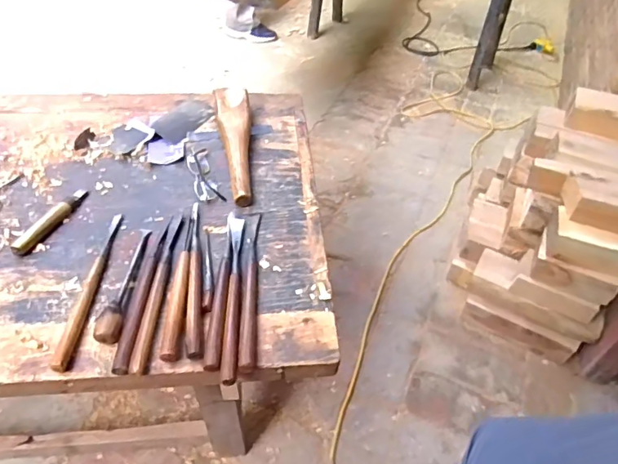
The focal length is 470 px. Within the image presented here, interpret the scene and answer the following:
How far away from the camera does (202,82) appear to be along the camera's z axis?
2.01 meters

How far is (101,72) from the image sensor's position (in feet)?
6.63

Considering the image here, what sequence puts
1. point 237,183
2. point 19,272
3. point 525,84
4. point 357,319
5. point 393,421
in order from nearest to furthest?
point 19,272 < point 237,183 < point 393,421 < point 357,319 < point 525,84

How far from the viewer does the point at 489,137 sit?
172.5 cm

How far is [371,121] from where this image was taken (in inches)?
69.66

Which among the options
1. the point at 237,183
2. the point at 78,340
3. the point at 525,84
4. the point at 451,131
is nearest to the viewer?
the point at 78,340

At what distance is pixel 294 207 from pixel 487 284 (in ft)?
1.90

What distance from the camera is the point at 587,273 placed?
0.95 metres

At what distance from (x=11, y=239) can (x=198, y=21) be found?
2010 millimetres

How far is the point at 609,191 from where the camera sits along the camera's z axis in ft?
3.05

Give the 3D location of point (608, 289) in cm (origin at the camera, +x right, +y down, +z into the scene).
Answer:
(60.0, 11.5, 94.3)

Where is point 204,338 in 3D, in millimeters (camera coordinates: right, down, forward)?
(-120, 123, 542)

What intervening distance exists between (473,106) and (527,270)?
1.01 m

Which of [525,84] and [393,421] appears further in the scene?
[525,84]

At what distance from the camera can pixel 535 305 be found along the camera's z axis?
3.390 feet

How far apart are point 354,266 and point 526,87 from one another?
1.32 meters

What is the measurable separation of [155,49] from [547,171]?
5.938 feet

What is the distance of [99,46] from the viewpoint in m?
2.17

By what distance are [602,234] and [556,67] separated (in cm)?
160.4

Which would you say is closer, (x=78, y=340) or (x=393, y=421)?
(x=78, y=340)

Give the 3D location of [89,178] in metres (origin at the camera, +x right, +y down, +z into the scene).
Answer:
(-0.350, -0.085, 0.751)

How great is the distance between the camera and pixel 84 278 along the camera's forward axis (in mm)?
610

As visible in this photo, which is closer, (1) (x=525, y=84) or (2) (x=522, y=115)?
(2) (x=522, y=115)
